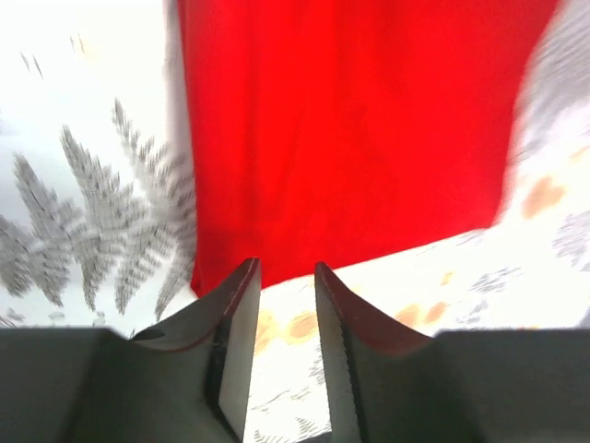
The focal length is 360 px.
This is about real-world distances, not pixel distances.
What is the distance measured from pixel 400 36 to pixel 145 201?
141mm

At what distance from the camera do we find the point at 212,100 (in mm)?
139

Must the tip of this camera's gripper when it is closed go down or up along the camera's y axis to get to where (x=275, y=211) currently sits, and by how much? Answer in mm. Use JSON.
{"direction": "up", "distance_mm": 24}

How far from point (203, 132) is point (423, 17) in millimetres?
122

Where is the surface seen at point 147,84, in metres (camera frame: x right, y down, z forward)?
(-0.051, -0.051, 0.130)

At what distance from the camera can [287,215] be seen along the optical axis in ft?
0.597

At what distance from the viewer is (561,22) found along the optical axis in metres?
0.235

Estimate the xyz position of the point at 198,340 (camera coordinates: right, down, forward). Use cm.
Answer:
(-1.7, 2.2, 6.9)

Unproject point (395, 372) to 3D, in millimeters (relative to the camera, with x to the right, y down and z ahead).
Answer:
(13, 18, 45)

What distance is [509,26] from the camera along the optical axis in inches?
8.16

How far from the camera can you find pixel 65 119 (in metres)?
0.122

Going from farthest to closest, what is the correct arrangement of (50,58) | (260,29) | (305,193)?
(305,193) → (260,29) → (50,58)

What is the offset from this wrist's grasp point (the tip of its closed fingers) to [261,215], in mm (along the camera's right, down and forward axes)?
(-11, -23, 25)

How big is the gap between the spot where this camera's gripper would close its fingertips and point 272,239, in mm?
38

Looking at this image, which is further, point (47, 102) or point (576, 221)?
point (576, 221)

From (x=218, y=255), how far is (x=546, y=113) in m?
0.269

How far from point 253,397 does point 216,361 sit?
194 millimetres

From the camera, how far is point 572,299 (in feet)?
1.665

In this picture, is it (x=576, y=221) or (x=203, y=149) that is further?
(x=576, y=221)

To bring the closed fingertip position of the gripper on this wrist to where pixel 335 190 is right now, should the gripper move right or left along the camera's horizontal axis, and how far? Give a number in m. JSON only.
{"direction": "right", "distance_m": 0.027}

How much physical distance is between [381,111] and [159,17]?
0.113m

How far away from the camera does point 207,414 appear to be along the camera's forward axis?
0.065m

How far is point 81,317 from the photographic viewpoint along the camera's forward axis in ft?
0.505

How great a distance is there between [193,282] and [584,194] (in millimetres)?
408

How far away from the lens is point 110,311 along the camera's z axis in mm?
159

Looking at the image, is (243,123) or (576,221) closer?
(243,123)

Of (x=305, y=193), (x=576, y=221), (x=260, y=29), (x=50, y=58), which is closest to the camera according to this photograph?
(x=50, y=58)
